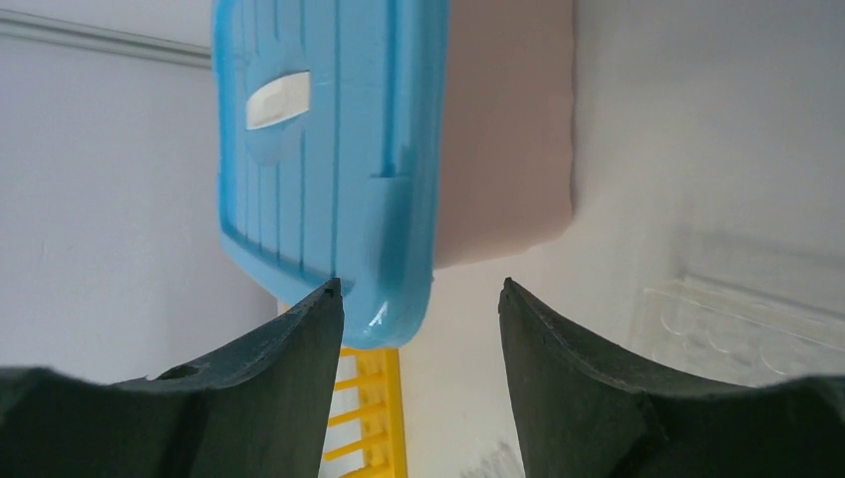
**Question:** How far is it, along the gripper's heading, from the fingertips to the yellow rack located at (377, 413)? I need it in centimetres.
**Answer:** 6.2 centimetres

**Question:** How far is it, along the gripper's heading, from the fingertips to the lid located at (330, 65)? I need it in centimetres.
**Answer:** 9.6 centimetres

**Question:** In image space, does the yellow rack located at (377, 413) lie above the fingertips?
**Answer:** No

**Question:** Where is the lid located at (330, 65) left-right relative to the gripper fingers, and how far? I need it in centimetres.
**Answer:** Left: 4.0 centimetres

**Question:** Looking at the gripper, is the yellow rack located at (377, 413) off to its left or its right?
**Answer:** Left

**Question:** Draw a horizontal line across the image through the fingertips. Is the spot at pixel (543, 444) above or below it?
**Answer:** Below

